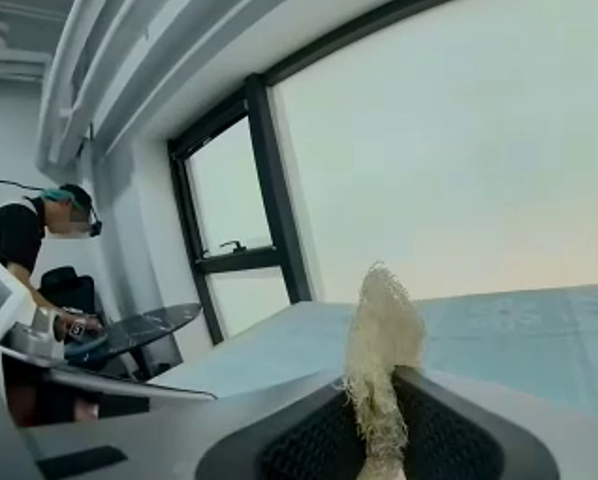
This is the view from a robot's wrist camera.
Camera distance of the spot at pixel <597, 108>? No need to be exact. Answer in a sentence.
From the viewpoint of this photo, the spot at pixel <597, 108> is 20 inches away.

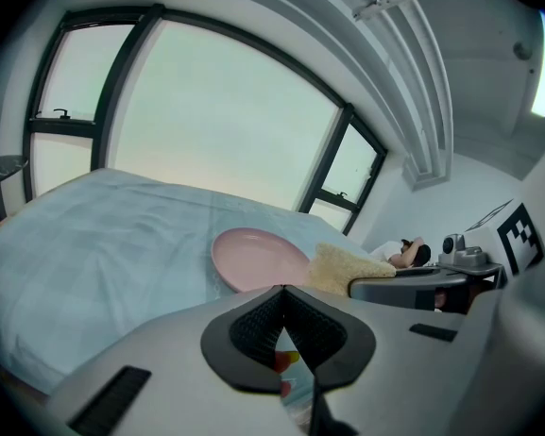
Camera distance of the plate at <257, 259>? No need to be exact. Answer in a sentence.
From the viewpoint of this photo, the plate at <257, 259> is 14 inches away.

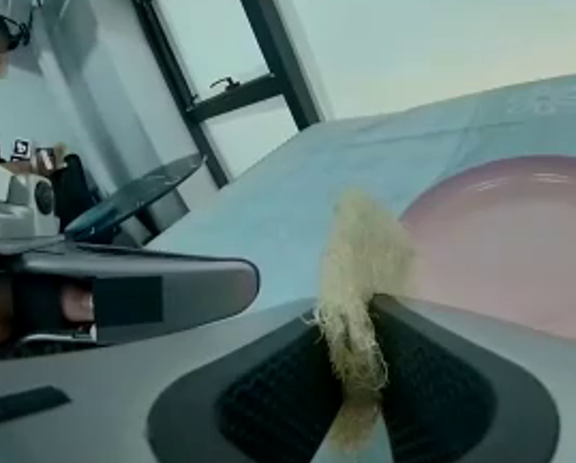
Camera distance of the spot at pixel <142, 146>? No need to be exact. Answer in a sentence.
From the viewpoint of this photo, the spot at pixel <142, 146> is 74 inches away.

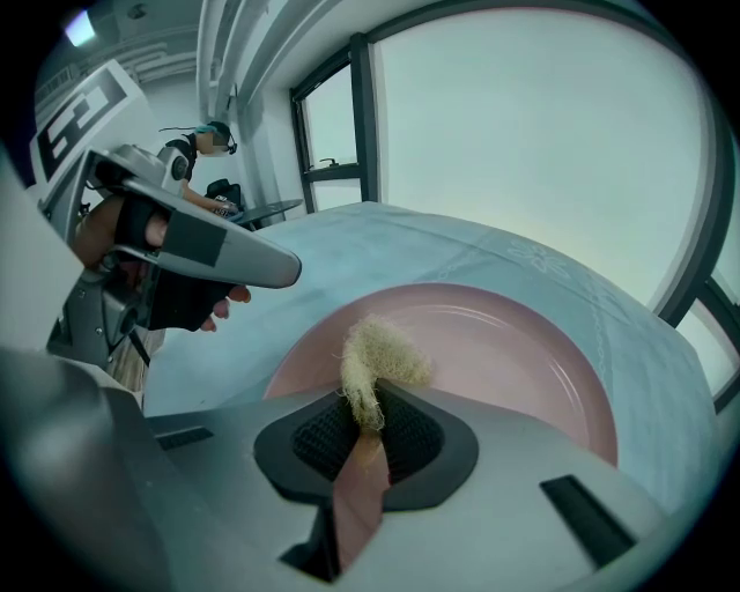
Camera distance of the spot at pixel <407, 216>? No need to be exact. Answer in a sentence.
From the viewpoint of this photo, the spot at pixel <407, 216> is 20 inches away.

